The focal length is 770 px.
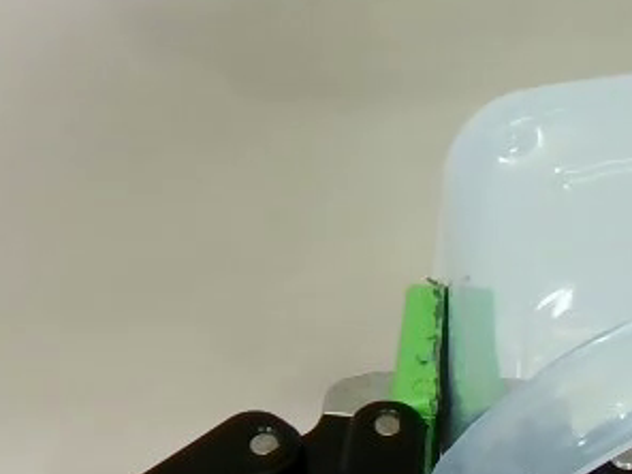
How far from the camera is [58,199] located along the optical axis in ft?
1.17

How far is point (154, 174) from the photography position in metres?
0.35

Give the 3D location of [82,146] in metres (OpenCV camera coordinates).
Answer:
(-0.108, -0.039, 0.343)

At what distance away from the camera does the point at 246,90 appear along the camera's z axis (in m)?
0.34

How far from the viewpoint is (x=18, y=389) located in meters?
0.41

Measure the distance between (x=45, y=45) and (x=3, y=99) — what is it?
0.109 feet

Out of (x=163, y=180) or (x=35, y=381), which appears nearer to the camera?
(x=163, y=180)

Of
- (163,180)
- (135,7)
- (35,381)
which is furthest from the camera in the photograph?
(35,381)

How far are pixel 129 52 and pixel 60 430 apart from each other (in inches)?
8.91

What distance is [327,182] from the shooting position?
1.178 ft

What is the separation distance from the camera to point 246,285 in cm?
38.3

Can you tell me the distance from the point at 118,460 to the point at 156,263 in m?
0.14

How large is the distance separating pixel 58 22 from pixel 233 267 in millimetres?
143

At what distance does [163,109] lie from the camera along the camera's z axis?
0.34 meters

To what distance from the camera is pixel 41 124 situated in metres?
0.34

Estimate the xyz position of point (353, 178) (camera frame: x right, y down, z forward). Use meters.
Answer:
(0.017, -0.027, 0.359)

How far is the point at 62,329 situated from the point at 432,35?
0.24 m

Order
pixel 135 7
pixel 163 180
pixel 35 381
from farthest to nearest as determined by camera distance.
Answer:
pixel 35 381 → pixel 163 180 → pixel 135 7

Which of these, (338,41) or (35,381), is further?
(35,381)

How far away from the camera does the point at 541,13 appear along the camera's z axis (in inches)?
12.79

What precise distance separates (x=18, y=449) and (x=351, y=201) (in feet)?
0.83

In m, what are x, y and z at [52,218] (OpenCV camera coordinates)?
(-0.127, -0.007, 0.360)
